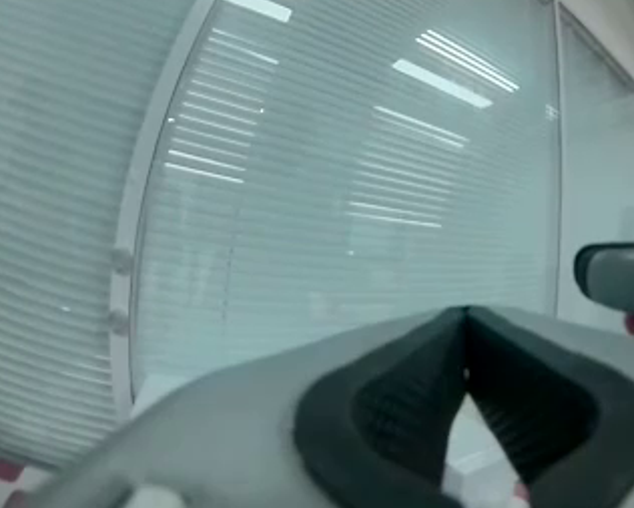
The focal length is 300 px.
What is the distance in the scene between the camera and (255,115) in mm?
600

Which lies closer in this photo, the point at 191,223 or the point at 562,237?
the point at 191,223

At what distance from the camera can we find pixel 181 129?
57.0 centimetres

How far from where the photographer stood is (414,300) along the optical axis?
0.733 m

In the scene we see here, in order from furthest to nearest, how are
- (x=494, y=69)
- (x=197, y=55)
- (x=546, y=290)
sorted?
(x=546, y=290) → (x=494, y=69) → (x=197, y=55)

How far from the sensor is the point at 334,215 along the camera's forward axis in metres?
0.664

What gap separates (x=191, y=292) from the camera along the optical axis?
61.2cm

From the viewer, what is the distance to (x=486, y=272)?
0.785 m

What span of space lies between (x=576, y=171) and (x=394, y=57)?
0.902m

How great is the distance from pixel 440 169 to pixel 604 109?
1189 mm

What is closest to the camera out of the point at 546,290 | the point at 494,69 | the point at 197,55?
the point at 197,55

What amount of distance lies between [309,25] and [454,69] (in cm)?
43.3

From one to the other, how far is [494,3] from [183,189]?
1139 millimetres

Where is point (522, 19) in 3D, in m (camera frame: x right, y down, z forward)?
(0.732, -0.891, 0.732)

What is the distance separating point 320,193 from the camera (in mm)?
651

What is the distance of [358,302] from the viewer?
0.697m

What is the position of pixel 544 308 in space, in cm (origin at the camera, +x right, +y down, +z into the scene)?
(74.0, 23.8, 86.6)

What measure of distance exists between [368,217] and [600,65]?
1.586 meters

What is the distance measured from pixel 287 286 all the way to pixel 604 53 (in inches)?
76.37

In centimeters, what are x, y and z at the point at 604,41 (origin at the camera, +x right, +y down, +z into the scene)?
(154.6, -114.4, 87.1)

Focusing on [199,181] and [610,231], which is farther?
[610,231]

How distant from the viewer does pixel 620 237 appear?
100.8 cm

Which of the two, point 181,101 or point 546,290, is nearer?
point 181,101
